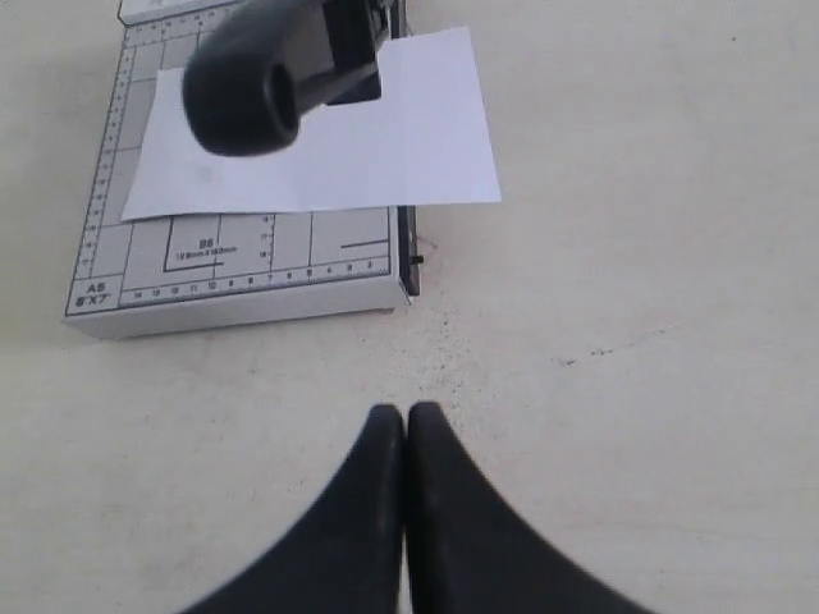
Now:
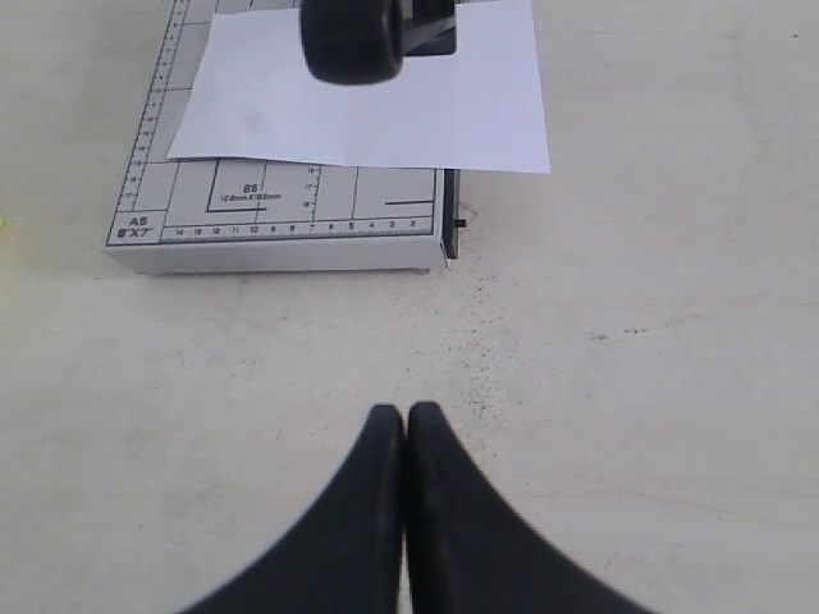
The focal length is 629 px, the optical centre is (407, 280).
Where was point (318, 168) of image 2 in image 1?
[271, 216]
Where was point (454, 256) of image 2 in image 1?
[416, 293]
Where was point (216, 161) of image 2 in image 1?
[170, 219]
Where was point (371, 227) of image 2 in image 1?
[329, 272]
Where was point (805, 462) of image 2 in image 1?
[785, 471]
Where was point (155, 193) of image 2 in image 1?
[111, 257]
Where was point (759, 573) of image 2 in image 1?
[750, 592]
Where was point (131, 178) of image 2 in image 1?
[86, 244]
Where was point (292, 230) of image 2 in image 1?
[250, 283]
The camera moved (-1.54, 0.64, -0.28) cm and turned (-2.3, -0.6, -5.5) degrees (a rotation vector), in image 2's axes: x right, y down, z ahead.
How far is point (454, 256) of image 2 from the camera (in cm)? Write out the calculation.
In image 1: (416, 293)
Lens distortion: small
Without the rotation = (416, 293) rotated by (2.3, 0.6, 5.5) degrees = (423, 269)
Parallax in x = 423 - 454 = -31 px
Pixels from centre = 423 - 407 = 16 px
Depth = (focal length * move right - pixels from centre * move ahead) / parallax = (629 * (-1.54) - 16 * (-0.28)) / (-31) = (-968.66 - (-4.48)) / (-31) = -964.18 / (-31) = 31.1 cm
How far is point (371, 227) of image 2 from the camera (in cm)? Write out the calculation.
In image 1: (329, 272)
Lens distortion: small
Without the rotation = (329, 272) rotated by (2.3, 0.6, 5.5) degrees = (338, 240)
Parallax in x = 338 - 371 = -33 px
Pixels from centre = 338 - 407 = -69 px
Depth = (focal length * move right - pixels from centre * move ahead) / parallax = (629 * (-1.54) - (-69) * (-0.28)) / (-33) = (-968.66 - 19.32) / (-33) = -987.98 / (-33) = 29.9 cm
